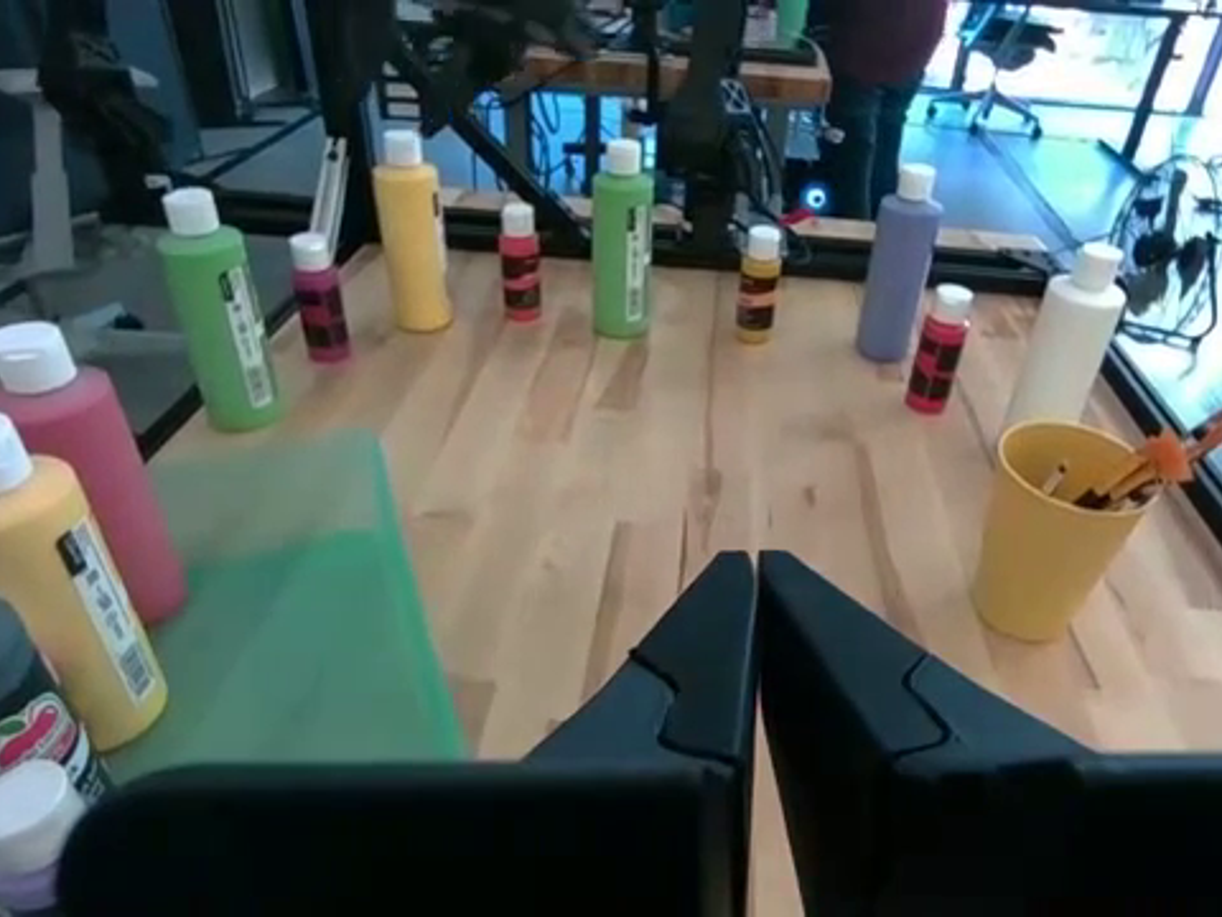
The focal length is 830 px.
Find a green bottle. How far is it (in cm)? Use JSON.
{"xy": [207, 284], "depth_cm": 52.1}
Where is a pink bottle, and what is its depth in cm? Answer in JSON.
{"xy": [62, 403], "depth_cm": 36.0}
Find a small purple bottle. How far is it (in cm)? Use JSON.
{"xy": [910, 212], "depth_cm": 65.6}
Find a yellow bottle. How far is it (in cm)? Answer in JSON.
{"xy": [3, 518], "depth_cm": 30.2}
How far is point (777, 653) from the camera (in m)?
0.09
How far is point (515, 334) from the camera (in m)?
0.72
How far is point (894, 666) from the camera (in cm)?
7.3
